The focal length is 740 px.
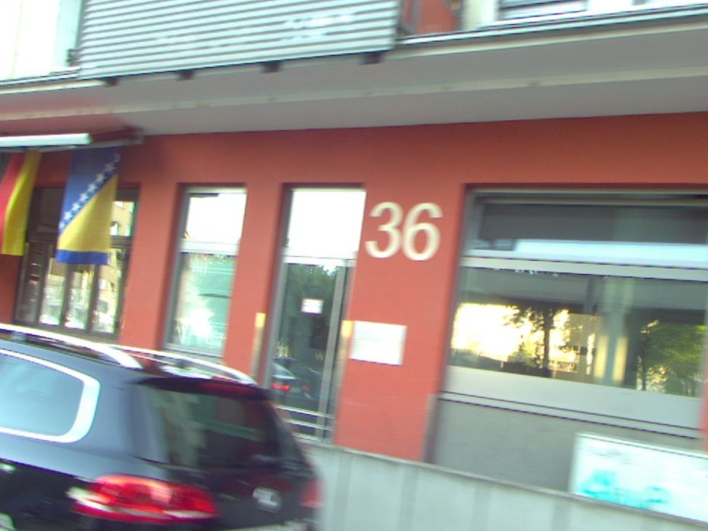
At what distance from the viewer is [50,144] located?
9.25 metres

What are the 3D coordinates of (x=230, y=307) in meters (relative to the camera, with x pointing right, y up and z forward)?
(-1.43, -0.48, 8.69)

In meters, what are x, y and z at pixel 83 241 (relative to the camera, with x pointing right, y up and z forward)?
(-3.54, 0.28, 9.90)

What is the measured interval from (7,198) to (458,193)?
6623 millimetres

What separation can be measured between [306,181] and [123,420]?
556 cm

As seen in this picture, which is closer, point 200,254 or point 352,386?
point 352,386

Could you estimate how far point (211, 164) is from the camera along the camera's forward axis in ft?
30.4

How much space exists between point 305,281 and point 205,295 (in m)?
1.25

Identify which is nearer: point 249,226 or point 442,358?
point 442,358

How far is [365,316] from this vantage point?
781cm

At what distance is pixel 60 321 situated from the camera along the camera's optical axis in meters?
11.1

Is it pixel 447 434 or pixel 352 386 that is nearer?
pixel 447 434

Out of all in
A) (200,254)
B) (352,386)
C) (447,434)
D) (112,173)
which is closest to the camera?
(447,434)

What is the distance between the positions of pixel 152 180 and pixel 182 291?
141 cm

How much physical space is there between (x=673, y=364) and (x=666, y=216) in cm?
137

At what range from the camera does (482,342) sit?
348 inches

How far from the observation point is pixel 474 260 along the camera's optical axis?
7.48 meters

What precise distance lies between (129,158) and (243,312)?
112 inches

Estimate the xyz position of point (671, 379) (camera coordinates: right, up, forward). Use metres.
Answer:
(2.76, -0.96, 6.34)

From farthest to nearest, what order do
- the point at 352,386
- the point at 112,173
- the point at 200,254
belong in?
1. the point at 112,173
2. the point at 200,254
3. the point at 352,386

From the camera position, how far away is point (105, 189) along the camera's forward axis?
9883 millimetres

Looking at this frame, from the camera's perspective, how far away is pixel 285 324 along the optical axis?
28.3 ft

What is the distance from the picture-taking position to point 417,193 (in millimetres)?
7763
